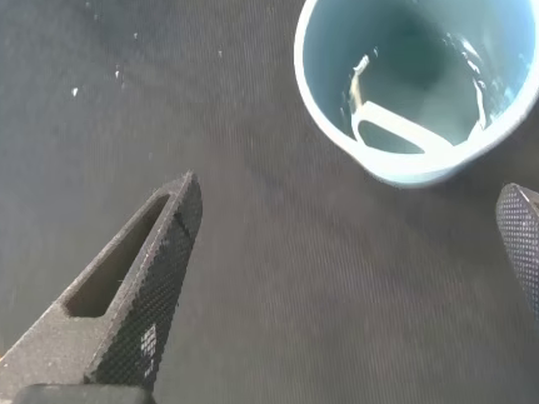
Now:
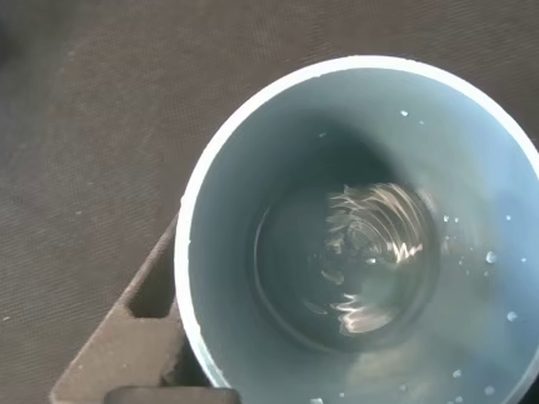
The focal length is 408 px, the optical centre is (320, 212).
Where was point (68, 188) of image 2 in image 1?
[202, 55]
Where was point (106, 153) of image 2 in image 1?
[235, 28]
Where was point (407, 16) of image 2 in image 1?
out of view
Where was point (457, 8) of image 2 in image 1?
out of view
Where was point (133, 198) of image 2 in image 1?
[254, 65]
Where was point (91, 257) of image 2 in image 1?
[218, 111]
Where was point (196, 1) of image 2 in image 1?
out of view
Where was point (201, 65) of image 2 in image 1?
out of view
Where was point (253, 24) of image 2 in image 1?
out of view
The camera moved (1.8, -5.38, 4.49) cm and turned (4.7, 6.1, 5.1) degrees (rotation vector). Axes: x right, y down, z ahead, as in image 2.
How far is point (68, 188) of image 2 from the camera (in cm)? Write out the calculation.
Match in image 1: (202, 55)
Lens distortion: small
With the camera's turn undone = (202, 55) rotated by (-4.7, -6.1, -5.1) degrees = (145, 100)
Shift in y = 100 - 188 = -88 px
Pixels from centre = 100 - 212 = -112 px
Depth = (focal length · move down - pixels from centre · move ahead) / shift = (408 · (-5.38) - (-112) · 4.49) / (-88) = (-2195.04 - (-502.88)) / (-88) = -1692.16 / (-88) = 19.2 cm
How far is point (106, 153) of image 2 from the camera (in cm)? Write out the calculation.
Match in image 1: (235, 28)
Lens distortion: small
With the camera's turn undone = (235, 28) rotated by (-4.7, -6.1, -5.1) degrees = (177, 72)
Shift in y = 72 - 153 = -81 px
Pixels from centre = 72 - 212 = -140 px
Depth = (focal length · move down - pixels from centre · move ahead) / shift = (408 · (-5.38) - (-140) · 4.49) / (-81) = (-2195.04 - (-628.6)) / (-81) = -1566.44 / (-81) = 19.3 cm
